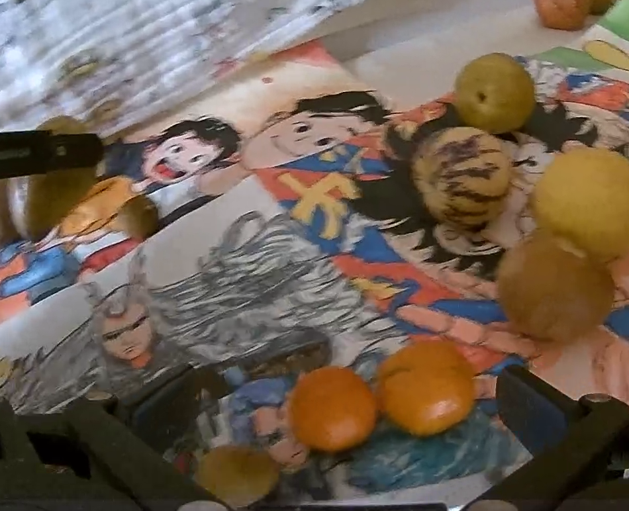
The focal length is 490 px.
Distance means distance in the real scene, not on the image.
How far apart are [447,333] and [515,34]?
0.367 m

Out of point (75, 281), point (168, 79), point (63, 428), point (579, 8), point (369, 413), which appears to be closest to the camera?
point (63, 428)

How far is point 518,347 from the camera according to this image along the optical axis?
0.656 ft

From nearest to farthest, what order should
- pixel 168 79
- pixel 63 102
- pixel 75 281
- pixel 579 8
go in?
pixel 75 281 → pixel 63 102 → pixel 168 79 → pixel 579 8

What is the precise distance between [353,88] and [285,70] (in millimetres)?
63

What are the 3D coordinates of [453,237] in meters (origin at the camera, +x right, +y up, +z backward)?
(0.073, 0.010, -0.255)

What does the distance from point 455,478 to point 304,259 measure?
0.136 metres

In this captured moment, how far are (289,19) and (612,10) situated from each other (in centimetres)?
33.4

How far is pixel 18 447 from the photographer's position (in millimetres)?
66

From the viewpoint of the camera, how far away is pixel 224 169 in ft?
1.123

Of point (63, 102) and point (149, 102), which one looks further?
point (149, 102)

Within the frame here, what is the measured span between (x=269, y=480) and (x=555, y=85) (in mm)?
346

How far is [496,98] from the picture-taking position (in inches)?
10.92

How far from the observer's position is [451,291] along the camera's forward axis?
23.0 cm

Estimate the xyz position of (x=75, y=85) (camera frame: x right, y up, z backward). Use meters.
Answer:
(-0.176, 0.122, -0.316)

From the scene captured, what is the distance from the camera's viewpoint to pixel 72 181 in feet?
0.806

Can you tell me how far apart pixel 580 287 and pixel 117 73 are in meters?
0.328

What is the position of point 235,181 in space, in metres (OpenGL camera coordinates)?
(-0.053, 0.050, -0.329)

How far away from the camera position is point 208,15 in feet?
1.085

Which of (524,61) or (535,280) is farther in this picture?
(524,61)

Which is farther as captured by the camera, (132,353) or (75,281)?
(75,281)

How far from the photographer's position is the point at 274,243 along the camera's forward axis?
0.885 ft

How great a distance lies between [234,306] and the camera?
244 millimetres
